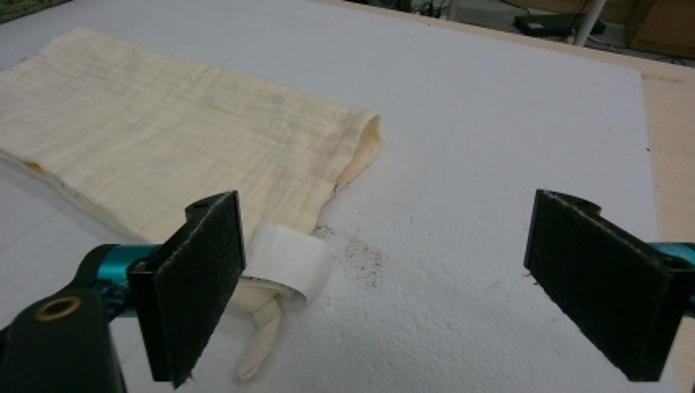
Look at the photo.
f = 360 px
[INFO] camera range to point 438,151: 23.3 centimeters.
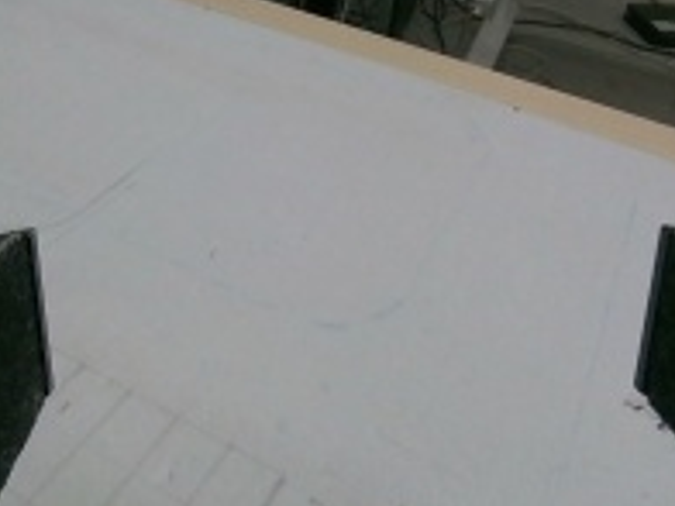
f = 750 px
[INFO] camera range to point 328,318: 28.2 centimeters.
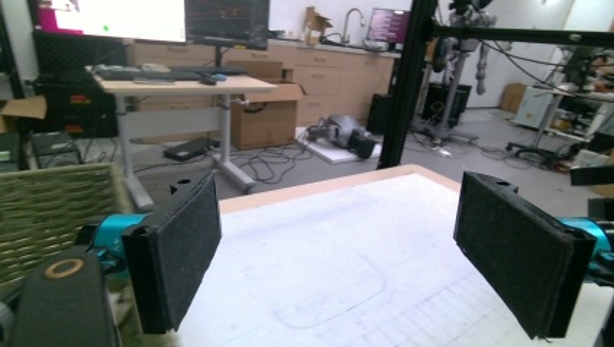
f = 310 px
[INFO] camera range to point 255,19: 179.7 centimeters.
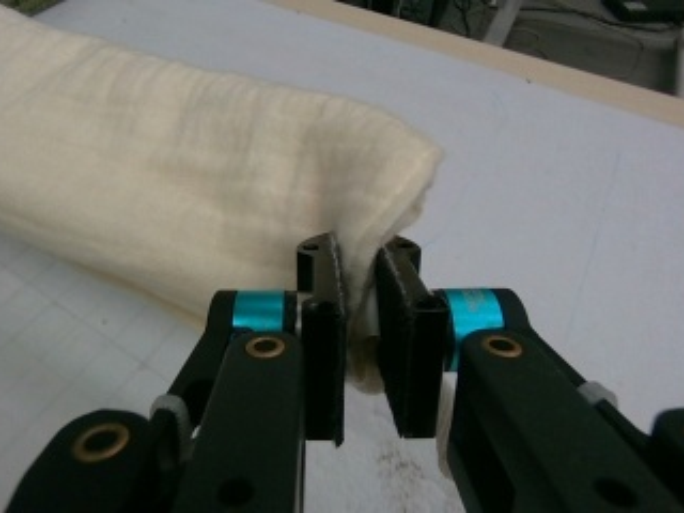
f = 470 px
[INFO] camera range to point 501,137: 30.5 centimeters.
